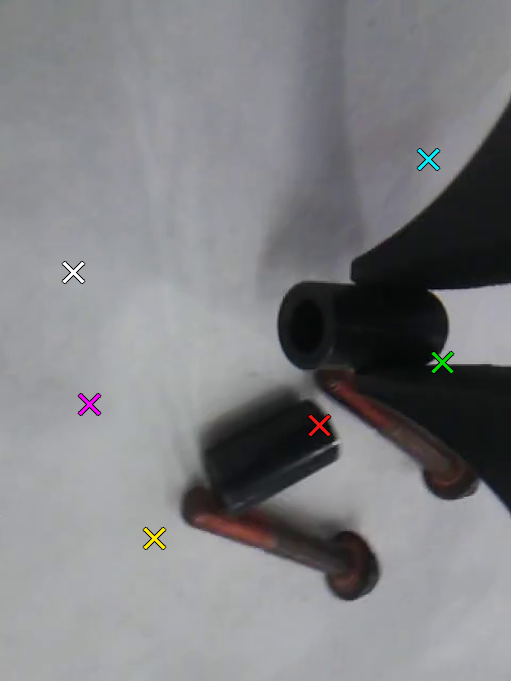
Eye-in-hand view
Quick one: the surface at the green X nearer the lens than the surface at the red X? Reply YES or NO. YES.
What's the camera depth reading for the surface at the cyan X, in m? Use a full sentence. From where the picture was taken, the surface at the cyan X is about 0.123 metres away.
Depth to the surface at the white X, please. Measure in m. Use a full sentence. In camera coordinates, the surface at the white X has a depth of 0.097 metres.
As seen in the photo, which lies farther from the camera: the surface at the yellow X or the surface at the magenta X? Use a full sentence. For the surface at the yellow X versus the surface at the magenta X, the deeper object is the surface at the yellow X.
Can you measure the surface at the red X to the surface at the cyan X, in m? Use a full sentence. The segment joining the surface at the red X and the surface at the cyan X has a length of 0.067 metres.
